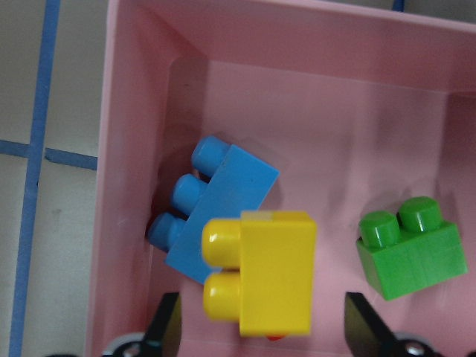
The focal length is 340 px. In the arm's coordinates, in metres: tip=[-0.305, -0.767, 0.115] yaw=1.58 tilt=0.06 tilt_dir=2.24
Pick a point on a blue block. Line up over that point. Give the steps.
Blue block: pixel (242, 181)
Going straight down, the gripper lands at: (264, 295)
Offset right in the picture ≈ -0.007 m
Offset up in the picture ≈ 0.051 m
Picture right, in the arm's axes = (cos(yaw), sin(yaw)) = (cos(1.58), sin(1.58)) = (-0.009, 1.000)
Picture up, in the arm's axes = (-sin(yaw), cos(yaw)) = (-1.000, -0.009)
Move = offset right × picture right + offset up × picture up = -0.007 × (-0.009, 1.000) + 0.051 × (-1.000, -0.009) = (-0.051, -0.007) m
New position = tip + move = (-0.305, -0.767) + (-0.051, -0.007) = (-0.356, -0.774) m
Distance to move = √((-0.051)² + (-0.007)²) = 0.051 m
Lined up before the move (within 0.02 m)? 0.051 ≥ 0.02, so no
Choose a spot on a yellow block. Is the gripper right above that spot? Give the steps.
Yellow block: pixel (263, 248)
Going straight down, the gripper lands at: (264, 295)
Offset right in the picture ≈ 0.000 m
Offset up in the picture ≈ 0.024 m
Picture right, in the arm's axes = (cos(yaw), sin(yaw)) = (cos(1.58), sin(1.58)) = (-0.009, 1.000)
Picture up, in the arm's axes = (-sin(yaw), cos(yaw)) = (-1.000, -0.009)
Move = offset right × picture right + offset up × picture up = 0.000 × (-0.009, 1.000) + 0.024 × (-1.000, -0.009) = (-0.024, 0.000) m
New position = tip + move = (-0.305, -0.767) + (-0.024, 0.000) = (-0.329, -0.767) m
Distance to move = √((-0.024)² + 0.000²) = 0.024 m
Lined up (within 0.02 m)? 0.024 ≥ 0.02, so no
